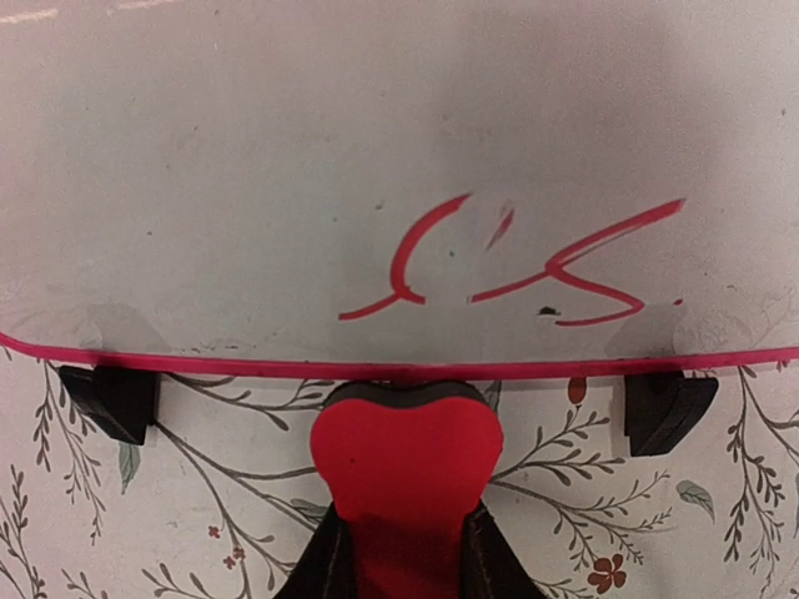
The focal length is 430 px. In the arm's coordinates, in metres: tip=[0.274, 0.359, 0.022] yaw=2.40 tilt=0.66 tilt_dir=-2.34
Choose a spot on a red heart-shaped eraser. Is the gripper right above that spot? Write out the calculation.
Red heart-shaped eraser: pixel (406, 468)
Spot straight below the gripper: (407, 515)
Gap right in the picture: about -0.001 m
Gap up in the picture: about 0.016 m
Picture right, in the arm's axes = (cos(yaw), sin(yaw)) = (cos(2.40), sin(2.40)) = (-0.737, 0.675)
Picture up, in the arm's axes = (-sin(yaw), cos(yaw)) = (-0.675, -0.737)
Move = gap right * picture right + gap up * picture up = -0.001 * (-0.737, 0.675) + 0.016 * (-0.675, -0.737) = (-0.010, -0.012) m
New position = tip + move = (0.274, 0.359) + (-0.010, -0.012) = (0.264, 0.347) m
Distance to move = sqrt((-0.010)^2 + (-0.012)^2) = 0.016 m
Lined up (within 0.02 m)? 0.016 < 0.02, so yes
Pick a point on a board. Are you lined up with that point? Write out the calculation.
Board: pixel (251, 150)
Spot straight below the gripper: (407, 515)
Gap right in the picture: about -0.021 m
Gap up in the picture: about 0.062 m
Picture right, in the arm's axes = (cos(yaw), sin(yaw)) = (cos(2.40), sin(2.40)) = (-0.737, 0.675)
Picture up, in the arm's axes = (-sin(yaw), cos(yaw)) = (-0.675, -0.737)
Move = gap right * picture right + gap up * picture up = -0.021 * (-0.737, 0.675) + 0.062 * (-0.675, -0.737) = (-0.026, -0.060) m
New position = tip + move = (0.274, 0.359) + (-0.026, -0.060) = (0.248, 0.299) m
Distance to move = sqrt((-0.026)^2 + (-0.060)^2) = 0.065 m
Lined up (within 0.02 m)? 0.065 >= 0.02, so no
